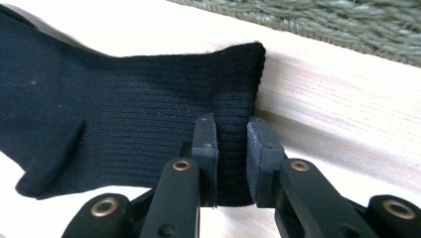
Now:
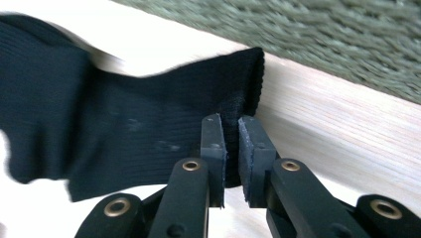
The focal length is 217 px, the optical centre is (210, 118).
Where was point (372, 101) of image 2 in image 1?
[386, 74]
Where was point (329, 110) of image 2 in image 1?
[335, 87]
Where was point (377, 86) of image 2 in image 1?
[392, 55]
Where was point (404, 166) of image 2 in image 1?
out of view
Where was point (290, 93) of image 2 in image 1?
[290, 71]
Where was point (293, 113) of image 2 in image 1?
[293, 93]
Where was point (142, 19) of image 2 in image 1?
out of view
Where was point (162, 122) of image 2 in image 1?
[146, 112]
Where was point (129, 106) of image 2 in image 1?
[110, 97]
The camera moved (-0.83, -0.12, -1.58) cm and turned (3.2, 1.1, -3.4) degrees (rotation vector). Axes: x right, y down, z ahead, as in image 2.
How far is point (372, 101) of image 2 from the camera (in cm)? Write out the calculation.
Match in image 1: (386, 74)
Lens distortion: small
With the camera's turn undone = (386, 74) rotated by (-3.2, -1.1, 3.4) degrees = (380, 97)
Parallax in x = 380 - 372 = 8 px, too small to triangulate
Depth by eye ≈ 12.8 cm
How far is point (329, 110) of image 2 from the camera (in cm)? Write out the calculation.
Match in image 1: (335, 87)
Lens distortion: small
With the camera's turn undone = (335, 87) rotated by (-3.2, -1.1, 3.4) degrees = (330, 107)
Parallax in y = 107 - 110 = -3 px, too small to triangulate
Depth by eye ≈ 13.1 cm
